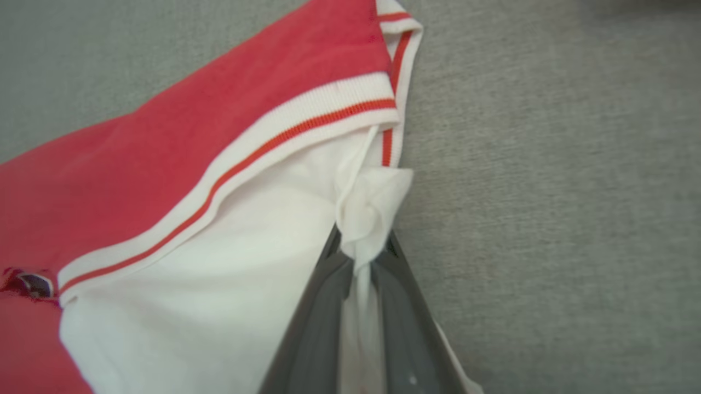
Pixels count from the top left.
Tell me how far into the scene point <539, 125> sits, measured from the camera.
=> Looks like 0.093 m.
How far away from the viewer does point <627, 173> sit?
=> The depth is 0.086 m.
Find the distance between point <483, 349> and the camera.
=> That's 0.091 m.
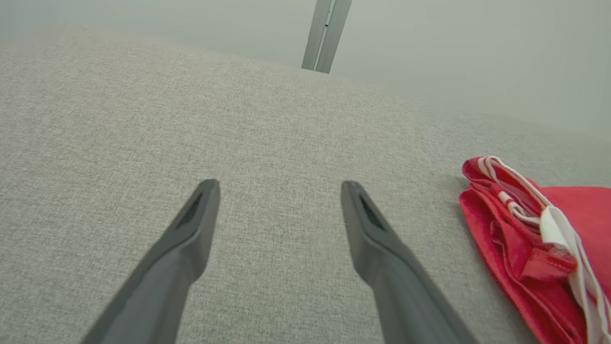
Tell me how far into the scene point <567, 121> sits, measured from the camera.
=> Looks like 0.928 m.
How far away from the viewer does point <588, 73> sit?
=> The depth is 0.837 m.
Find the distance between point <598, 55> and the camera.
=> That's 0.808 m.
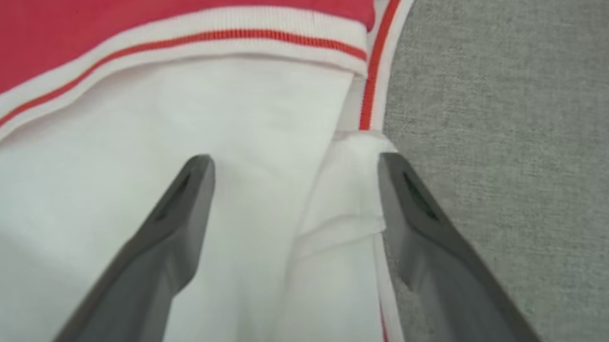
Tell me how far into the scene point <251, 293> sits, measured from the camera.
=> Looks like 0.113 m.
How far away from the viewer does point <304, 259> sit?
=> The depth is 0.118 m.
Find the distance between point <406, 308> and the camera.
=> That's 0.127 m.
